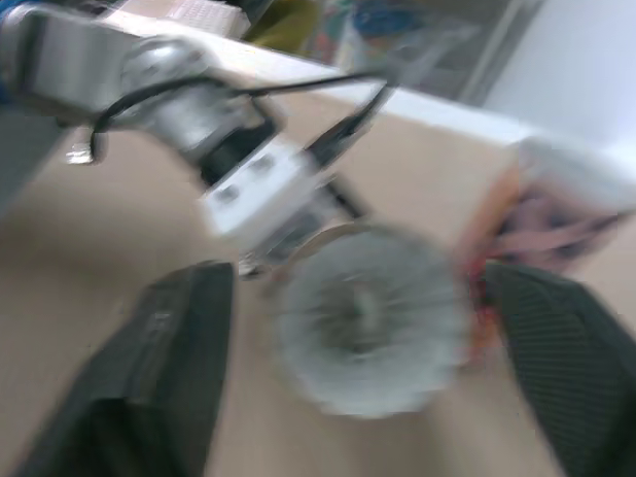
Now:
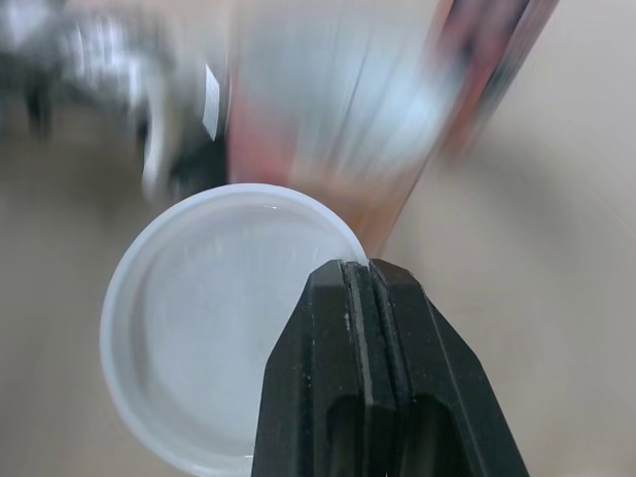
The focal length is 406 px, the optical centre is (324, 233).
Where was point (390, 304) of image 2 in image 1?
on the gripper
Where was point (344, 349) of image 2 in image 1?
on the gripper
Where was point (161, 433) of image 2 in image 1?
moved
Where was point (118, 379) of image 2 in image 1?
moved
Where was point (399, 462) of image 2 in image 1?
on the gripper
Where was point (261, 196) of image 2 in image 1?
moved
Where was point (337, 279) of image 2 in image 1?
on the gripper
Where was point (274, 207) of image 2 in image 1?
moved
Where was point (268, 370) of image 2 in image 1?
on the gripper
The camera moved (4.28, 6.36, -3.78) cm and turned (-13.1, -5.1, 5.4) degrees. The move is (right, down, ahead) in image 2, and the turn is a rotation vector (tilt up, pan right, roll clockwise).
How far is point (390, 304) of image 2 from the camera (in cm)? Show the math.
In image 1: it moves with the camera, so can't triangulate
Depth by eye ≈ 7.1 cm
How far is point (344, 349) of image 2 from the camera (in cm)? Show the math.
In image 1: it moves with the camera, so can't triangulate
Depth by eye ≈ 6.1 cm
